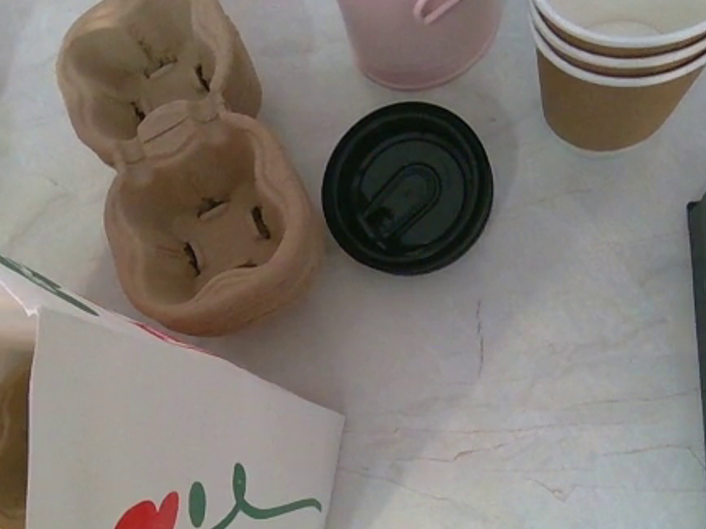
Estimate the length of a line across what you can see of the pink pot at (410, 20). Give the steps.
Physical span ≈ 9.0 cm
Opposite edges: (344, 23), (497, 23)
Apparent span = 497 − 344 = 153 px
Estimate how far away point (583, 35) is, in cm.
25.4
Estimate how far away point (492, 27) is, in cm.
38.0
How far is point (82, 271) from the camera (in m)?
0.45
